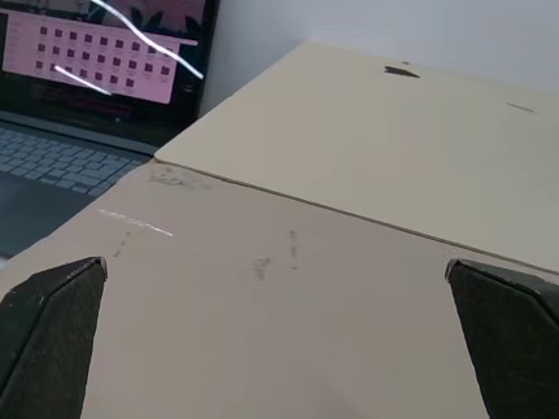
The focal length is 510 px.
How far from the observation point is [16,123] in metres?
0.64

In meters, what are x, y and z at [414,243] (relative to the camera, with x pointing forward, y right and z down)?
(0.256, 0.065, 0.017)

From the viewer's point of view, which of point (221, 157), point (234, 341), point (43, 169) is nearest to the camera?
point (234, 341)

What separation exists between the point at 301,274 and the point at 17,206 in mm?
367

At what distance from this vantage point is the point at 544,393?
0.243ft

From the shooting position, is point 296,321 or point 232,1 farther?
point 232,1

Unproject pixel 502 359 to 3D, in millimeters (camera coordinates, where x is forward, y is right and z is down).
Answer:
(85, 36, 25)

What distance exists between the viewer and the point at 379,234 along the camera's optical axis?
258mm

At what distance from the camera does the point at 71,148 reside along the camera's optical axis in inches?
23.71

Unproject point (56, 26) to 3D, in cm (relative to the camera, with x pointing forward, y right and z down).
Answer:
(63.4, -27.9, -23.0)

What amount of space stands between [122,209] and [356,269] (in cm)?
11.0

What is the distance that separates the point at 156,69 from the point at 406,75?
0.29 m

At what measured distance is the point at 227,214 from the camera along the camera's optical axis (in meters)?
0.25

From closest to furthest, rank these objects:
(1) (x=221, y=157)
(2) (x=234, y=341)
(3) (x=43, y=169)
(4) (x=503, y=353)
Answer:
(4) (x=503, y=353), (2) (x=234, y=341), (1) (x=221, y=157), (3) (x=43, y=169)

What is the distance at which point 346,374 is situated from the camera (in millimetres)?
166

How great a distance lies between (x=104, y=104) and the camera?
631 millimetres

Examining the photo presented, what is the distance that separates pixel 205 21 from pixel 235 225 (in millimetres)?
433

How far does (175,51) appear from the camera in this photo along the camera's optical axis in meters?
0.61

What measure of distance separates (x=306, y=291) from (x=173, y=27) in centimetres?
49.4

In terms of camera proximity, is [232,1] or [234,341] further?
[232,1]

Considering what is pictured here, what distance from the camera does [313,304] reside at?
197 mm

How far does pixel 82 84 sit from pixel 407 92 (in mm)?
390

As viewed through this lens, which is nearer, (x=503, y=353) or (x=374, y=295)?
(x=503, y=353)
